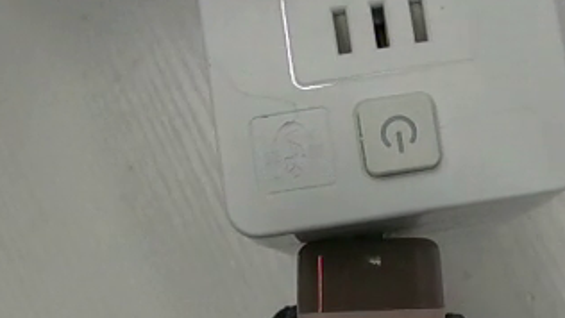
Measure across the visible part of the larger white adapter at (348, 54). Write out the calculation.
Actual span ≈ 5.7 cm
Edge pixels: (211, 74), (556, 24)
Apparent span = √((556 − 211)² + (74 − 24)²) = 349 px
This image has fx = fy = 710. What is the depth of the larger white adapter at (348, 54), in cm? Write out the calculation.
Depth = focal length × actual span / apparent span = 710 × 5.7 / 349 = 11.6 cm
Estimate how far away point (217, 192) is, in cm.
21.9
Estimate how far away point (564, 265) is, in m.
0.201
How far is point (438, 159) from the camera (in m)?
0.113
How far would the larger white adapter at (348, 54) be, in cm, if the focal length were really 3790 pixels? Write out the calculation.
Depth = focal length × actual span / apparent span = 3790 × 5.7 / 349 = 61.9 cm
